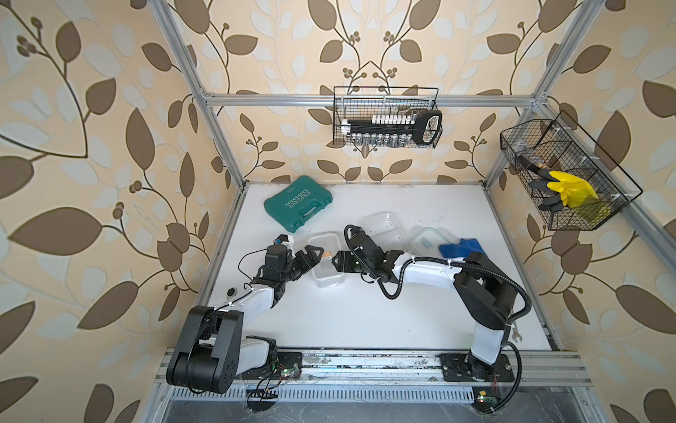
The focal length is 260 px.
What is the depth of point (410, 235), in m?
1.027
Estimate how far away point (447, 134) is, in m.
1.068
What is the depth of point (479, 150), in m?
1.119
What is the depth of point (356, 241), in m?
0.703
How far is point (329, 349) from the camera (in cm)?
80.3
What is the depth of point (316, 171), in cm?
121.6
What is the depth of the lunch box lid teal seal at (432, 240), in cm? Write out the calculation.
Opposite edges: (407, 240), (458, 240)
Real size ≈ 19.7 cm
Size in pixels = 458 - 407 = 51 px
Depth = focal length · real size / size in pixels = 260 · 19.7 / 51 = 100.4 cm
